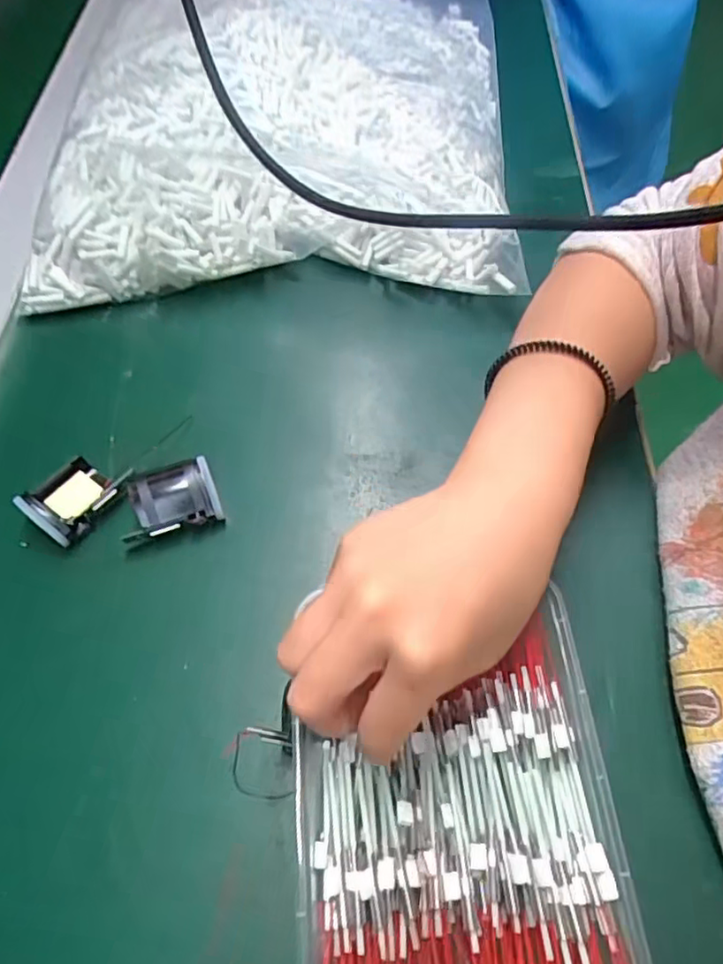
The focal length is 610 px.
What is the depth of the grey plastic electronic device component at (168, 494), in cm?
32.0
